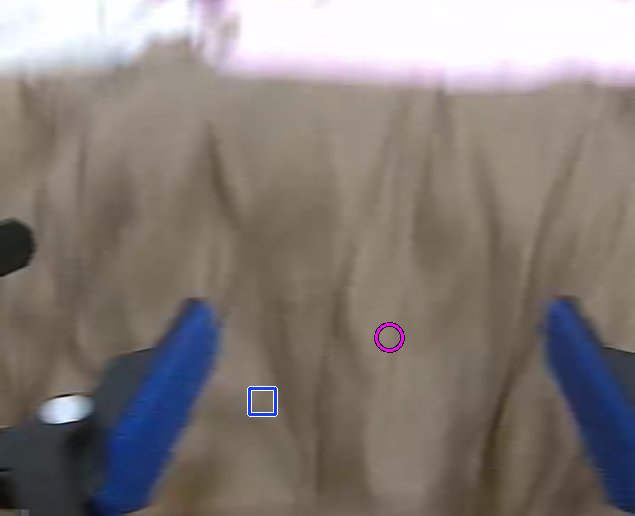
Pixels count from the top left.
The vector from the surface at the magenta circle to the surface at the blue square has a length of 6 centimeters.
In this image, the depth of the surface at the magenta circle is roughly 21 centimeters.
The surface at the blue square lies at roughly 22 centimeters from the camera.
